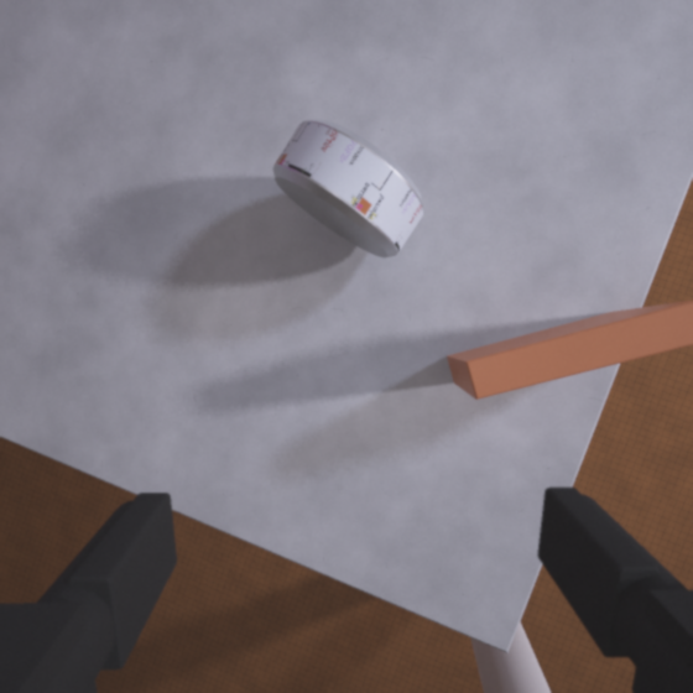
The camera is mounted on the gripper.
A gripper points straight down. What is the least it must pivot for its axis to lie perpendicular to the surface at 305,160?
23°
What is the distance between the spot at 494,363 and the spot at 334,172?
11.8 cm
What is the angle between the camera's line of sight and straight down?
7°
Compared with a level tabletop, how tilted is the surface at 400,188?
44°
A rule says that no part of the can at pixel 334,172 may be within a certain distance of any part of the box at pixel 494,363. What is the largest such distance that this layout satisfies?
6.8 cm
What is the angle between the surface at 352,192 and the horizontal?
18°
